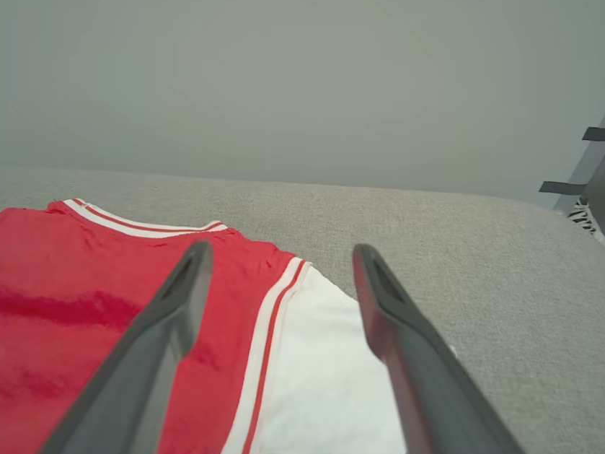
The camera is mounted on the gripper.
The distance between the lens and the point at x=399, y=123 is 55.3 cm.
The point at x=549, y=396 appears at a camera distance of 22.6 cm.
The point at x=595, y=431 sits 21.1 cm from the camera.
